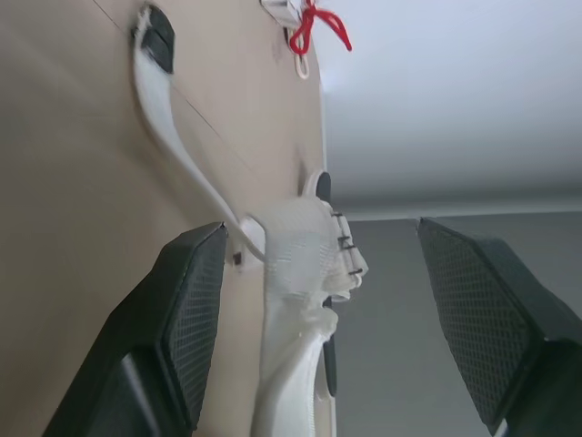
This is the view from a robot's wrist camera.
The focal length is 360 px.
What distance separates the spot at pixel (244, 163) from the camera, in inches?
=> 10.4 inches
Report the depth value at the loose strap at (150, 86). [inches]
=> 5.9 inches
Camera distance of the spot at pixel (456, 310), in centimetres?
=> 8.1 centimetres
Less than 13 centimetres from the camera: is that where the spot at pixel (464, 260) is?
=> yes
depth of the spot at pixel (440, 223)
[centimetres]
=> 9.4 centimetres
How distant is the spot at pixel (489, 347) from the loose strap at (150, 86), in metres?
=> 0.152 metres
